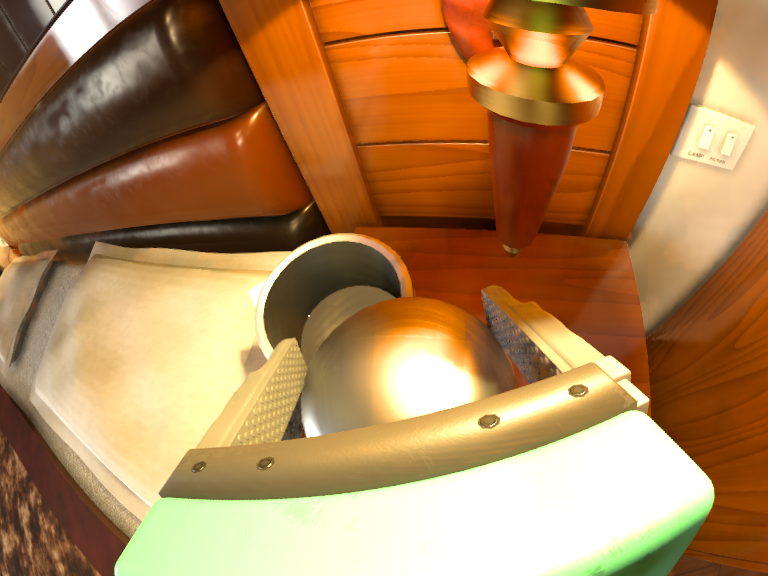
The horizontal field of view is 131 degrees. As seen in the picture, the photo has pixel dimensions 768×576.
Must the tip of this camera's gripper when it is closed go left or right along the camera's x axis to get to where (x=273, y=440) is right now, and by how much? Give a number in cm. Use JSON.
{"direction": "left", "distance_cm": 5.0}

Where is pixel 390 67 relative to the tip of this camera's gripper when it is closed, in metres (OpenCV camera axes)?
(0.003, -0.257, 0.118)

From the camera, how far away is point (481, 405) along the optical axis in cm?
6.9

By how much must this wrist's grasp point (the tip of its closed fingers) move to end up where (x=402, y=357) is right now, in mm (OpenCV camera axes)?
(5, 10, -17)

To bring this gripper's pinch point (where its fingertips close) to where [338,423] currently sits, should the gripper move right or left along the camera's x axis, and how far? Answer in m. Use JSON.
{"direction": "left", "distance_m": 0.027}

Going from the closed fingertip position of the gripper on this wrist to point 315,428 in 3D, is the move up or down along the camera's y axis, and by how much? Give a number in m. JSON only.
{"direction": "down", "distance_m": 0.046}

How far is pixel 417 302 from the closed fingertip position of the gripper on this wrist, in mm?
23

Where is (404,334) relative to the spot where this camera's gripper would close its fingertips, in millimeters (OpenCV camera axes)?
(6, -1, -11)

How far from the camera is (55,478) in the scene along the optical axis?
375 mm

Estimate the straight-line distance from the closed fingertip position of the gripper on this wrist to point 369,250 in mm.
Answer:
100

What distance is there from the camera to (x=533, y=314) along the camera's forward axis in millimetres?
127

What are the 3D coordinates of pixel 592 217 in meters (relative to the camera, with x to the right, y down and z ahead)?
(0.298, -0.101, 0.410)

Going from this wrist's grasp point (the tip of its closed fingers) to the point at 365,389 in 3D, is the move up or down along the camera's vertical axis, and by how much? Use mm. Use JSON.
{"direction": "down", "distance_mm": 25}

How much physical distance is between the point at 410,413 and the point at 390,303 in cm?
6.4

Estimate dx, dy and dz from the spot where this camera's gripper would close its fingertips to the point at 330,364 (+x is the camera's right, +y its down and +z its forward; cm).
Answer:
(-3.2, 1.5, -1.1)

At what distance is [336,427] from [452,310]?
0.086 meters

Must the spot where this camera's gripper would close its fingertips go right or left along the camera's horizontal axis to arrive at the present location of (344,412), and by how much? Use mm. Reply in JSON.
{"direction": "left", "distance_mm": 24}

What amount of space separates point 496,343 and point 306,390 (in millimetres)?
104

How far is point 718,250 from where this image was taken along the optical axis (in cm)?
42.9

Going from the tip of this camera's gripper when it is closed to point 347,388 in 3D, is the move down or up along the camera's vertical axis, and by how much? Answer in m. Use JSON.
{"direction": "down", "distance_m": 0.025}
